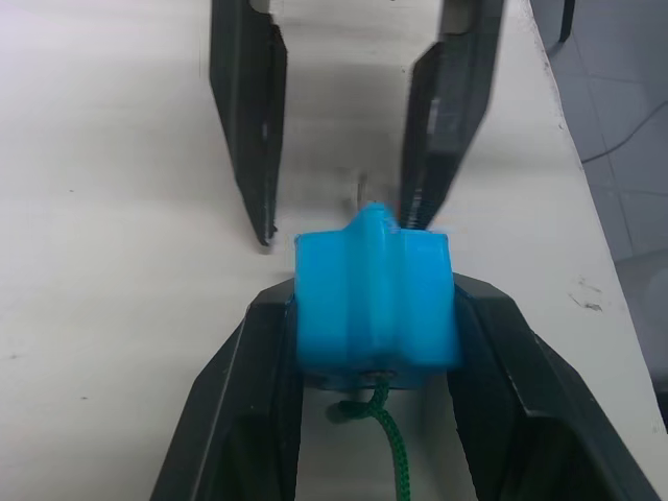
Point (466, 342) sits 7.2 centimetres from the camera.
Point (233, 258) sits 10.8 centimetres from the camera.
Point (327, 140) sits 12.7 centimetres from the camera.
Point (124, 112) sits 13.2 centimetres from the camera.
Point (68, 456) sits 8.4 centimetres from the camera.
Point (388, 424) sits 8.5 centimetres from the camera.
